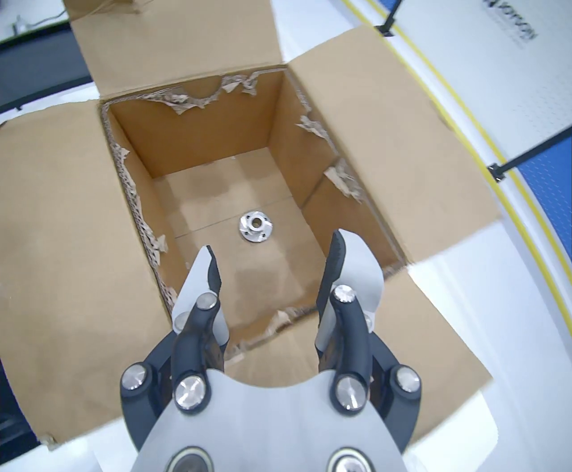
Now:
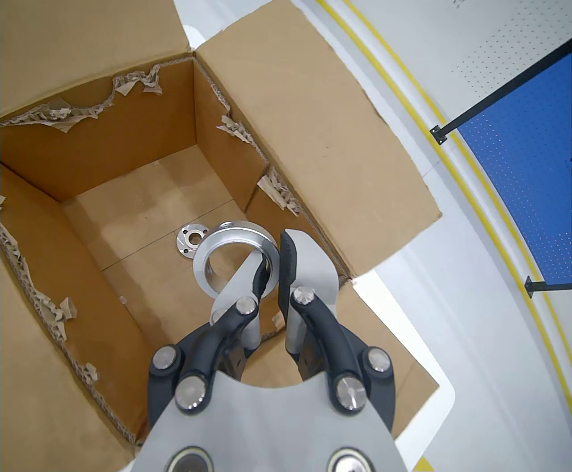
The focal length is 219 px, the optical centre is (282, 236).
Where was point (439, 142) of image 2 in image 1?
[497, 180]
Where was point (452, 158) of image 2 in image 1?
[510, 198]
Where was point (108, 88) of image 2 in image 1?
[216, 86]
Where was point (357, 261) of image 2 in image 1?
[415, 248]
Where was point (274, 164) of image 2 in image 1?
[344, 156]
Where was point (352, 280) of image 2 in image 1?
[407, 266]
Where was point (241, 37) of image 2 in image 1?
[324, 55]
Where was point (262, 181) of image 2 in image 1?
[330, 171]
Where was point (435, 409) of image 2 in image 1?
[477, 449]
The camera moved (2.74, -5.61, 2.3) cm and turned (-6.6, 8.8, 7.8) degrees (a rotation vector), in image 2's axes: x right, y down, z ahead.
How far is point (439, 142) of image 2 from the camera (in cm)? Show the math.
Match in image 1: (497, 180)
Lens distortion: too large to triangulate
Depth ≈ 160.8 cm
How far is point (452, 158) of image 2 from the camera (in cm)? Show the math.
Match in image 1: (510, 198)
Lens distortion: too large to triangulate
Depth ≈ 160.4 cm
